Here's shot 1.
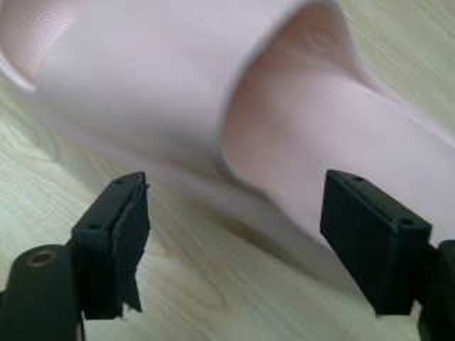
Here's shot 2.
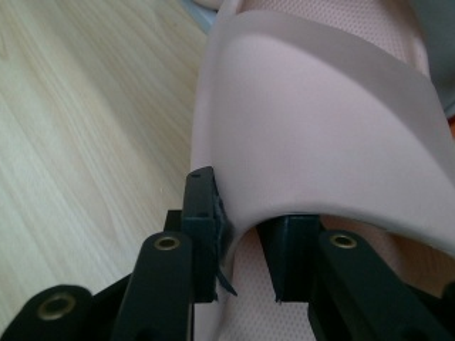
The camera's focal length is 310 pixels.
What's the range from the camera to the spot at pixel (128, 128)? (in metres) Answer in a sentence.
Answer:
I'd say 0.194 meters.
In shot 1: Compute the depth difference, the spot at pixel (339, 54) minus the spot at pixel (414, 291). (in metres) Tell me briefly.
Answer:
by 0.106 meters
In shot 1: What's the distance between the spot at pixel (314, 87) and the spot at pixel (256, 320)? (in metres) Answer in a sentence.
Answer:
It comes to 0.128 meters.
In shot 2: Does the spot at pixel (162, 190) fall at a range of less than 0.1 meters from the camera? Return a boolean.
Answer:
false
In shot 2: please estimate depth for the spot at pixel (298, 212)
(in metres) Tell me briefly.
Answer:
Roughly 0.077 meters.
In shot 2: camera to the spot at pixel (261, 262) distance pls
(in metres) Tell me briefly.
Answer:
0.137 meters from the camera.
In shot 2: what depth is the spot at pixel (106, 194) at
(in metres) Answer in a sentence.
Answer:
I'd say 0.183 meters.
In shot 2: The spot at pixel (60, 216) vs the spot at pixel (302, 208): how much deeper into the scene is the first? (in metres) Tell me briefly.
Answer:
Something like 0.101 meters.
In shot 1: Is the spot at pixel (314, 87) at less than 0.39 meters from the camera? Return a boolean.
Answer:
true
